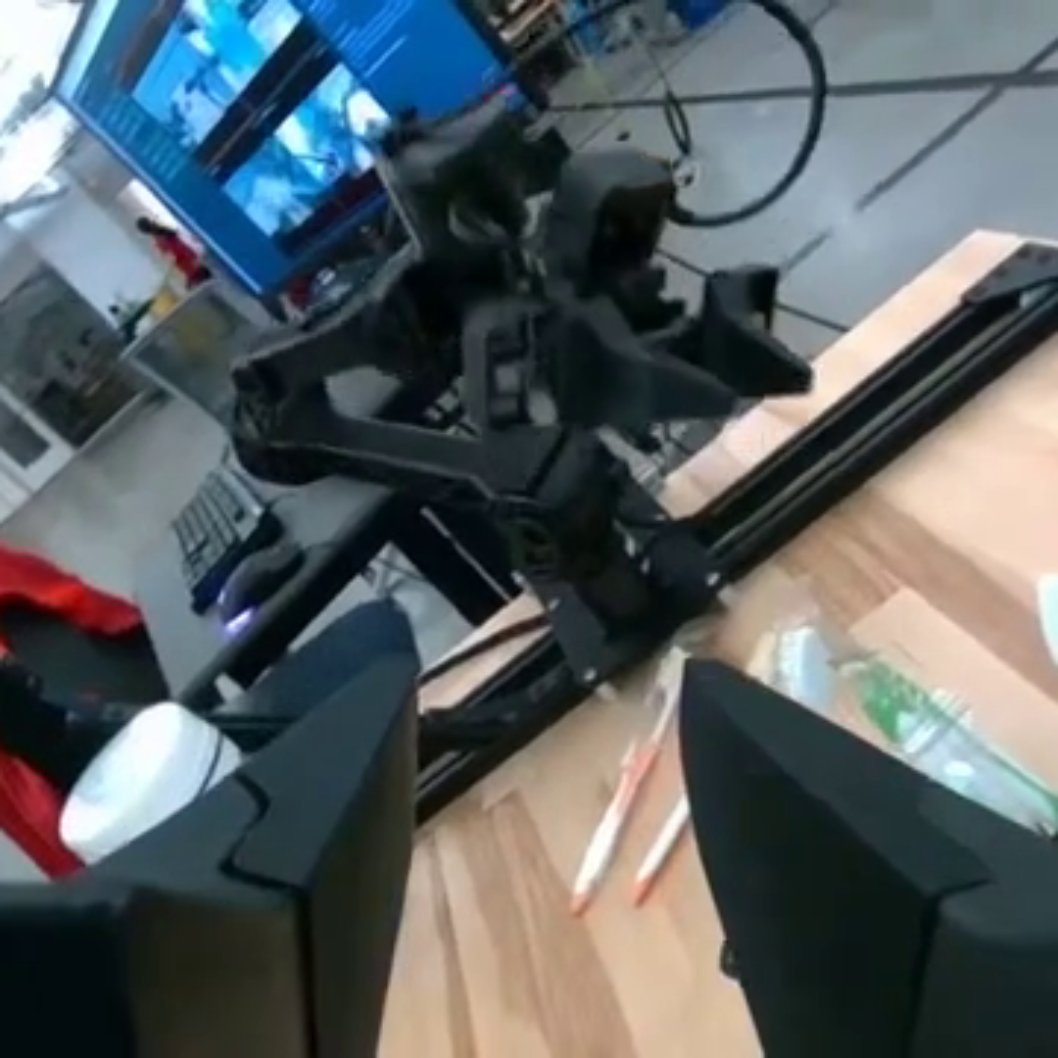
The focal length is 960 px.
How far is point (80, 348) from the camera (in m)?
4.930
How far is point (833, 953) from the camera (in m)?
0.071
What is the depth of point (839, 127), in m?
3.491
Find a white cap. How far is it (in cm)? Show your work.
Location: (168, 759)
Endpoints: (59, 832), (210, 724)
Apparent size = √((210 - 59)² + (832 - 724)²) = 186 px
Actual size ≈ 10.7 cm
Distance = focal length × actual size / apparent size = 960 × 10.7 / 186 = 55.2 cm
